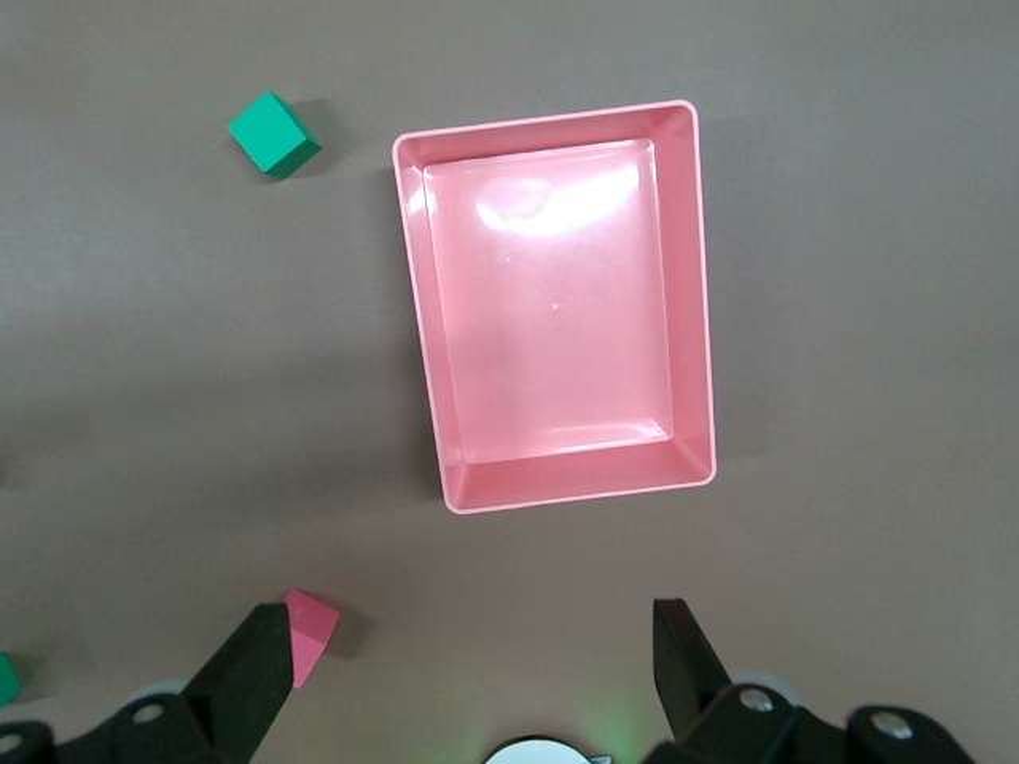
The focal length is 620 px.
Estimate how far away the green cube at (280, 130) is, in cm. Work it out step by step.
True span ≈ 5.3 cm
Edges: (251, 155), (298, 116)
Apparent span = sqrt((298 - 251)^2 + (155 - 116)^2) = 61 px
Distance from the camera = focal length * true span / apparent span = 620 * 5.3 / 61 = 53.9 cm
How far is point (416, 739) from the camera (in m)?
0.716
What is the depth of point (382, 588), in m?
0.672
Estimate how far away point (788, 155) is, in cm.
57.7
